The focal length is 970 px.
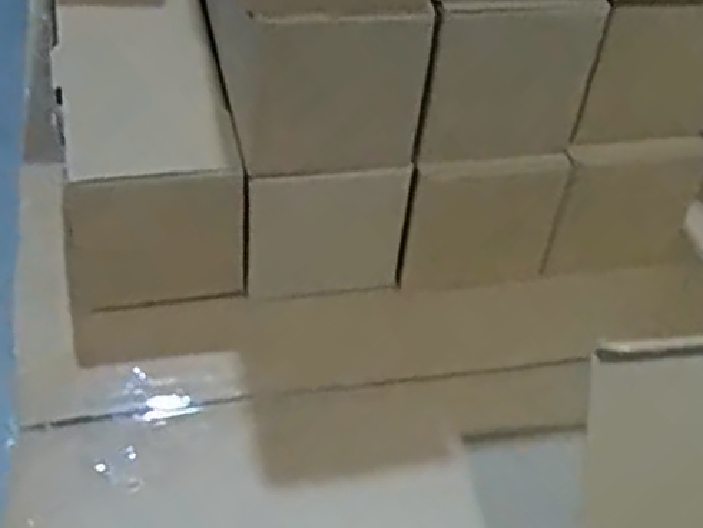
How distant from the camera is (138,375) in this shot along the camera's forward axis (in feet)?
1.761

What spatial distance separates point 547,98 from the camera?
1.741 ft

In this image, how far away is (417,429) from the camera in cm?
52.4

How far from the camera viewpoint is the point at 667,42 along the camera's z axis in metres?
0.522

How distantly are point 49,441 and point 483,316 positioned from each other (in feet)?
0.899

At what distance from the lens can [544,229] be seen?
59.4cm

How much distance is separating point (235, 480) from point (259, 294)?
0.131 meters

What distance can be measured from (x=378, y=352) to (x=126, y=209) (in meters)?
0.195

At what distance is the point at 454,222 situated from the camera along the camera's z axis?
57.5cm

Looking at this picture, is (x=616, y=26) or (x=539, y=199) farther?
(x=539, y=199)

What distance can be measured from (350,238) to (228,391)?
0.113 m

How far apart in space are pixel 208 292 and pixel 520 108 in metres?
0.209

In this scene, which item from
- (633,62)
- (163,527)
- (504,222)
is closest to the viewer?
(163,527)

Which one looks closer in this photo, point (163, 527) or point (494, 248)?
point (163, 527)

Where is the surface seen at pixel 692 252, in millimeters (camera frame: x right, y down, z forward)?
(219, -7, 617)

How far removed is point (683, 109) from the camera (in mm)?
560

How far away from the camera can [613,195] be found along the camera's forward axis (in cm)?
58.6

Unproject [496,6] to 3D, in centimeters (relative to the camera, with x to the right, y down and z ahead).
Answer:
(7.2, -12.8, 48.2)

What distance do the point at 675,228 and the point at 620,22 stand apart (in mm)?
160

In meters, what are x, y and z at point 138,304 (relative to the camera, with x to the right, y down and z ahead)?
(-0.124, 0.023, 0.574)

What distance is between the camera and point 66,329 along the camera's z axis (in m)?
0.559

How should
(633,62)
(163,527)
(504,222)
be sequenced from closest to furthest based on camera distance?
1. (163,527)
2. (633,62)
3. (504,222)

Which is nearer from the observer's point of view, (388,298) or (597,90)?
(597,90)
